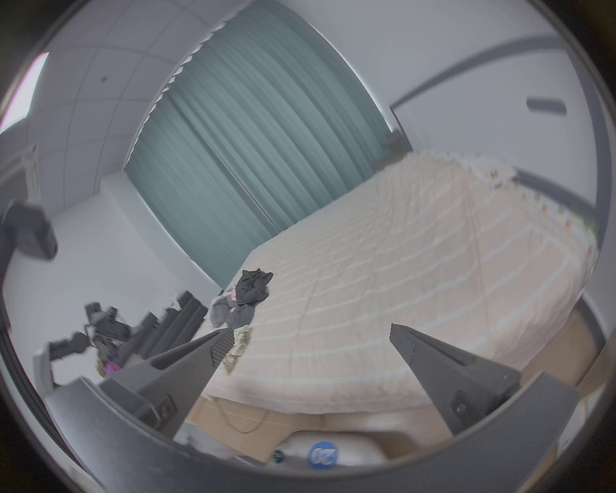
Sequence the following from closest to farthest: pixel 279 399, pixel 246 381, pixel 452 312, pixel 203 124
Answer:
pixel 452 312 → pixel 279 399 → pixel 246 381 → pixel 203 124

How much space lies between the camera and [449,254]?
0.369 metres

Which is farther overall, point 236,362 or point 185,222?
point 185,222

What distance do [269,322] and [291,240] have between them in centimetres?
79.2

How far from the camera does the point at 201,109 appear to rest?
137.8cm

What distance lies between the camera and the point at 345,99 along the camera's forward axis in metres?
1.308

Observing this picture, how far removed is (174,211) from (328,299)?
261.7 centimetres

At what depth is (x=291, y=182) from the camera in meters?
1.781

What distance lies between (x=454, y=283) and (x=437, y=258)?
0.321ft

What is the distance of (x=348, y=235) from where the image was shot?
2.709 ft

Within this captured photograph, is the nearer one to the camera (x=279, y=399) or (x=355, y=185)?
(x=279, y=399)

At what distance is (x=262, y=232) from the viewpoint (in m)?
2.105

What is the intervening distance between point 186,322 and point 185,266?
87.8 cm

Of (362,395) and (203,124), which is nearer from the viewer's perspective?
(362,395)

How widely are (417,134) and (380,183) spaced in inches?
21.99

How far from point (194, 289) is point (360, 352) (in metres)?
2.749

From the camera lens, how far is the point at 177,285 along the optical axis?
211.5 cm

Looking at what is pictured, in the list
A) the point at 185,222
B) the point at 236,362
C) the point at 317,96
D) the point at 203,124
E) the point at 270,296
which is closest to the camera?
the point at 236,362

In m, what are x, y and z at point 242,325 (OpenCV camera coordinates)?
(-0.290, 0.356, 0.675)

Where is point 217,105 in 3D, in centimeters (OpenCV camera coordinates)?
(-100.0, -156.2, 136.1)

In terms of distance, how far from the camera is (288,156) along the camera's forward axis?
5.392 ft

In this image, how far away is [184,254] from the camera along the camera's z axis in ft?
7.657

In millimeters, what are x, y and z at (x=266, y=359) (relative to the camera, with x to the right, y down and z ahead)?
(-137, 375, 482)
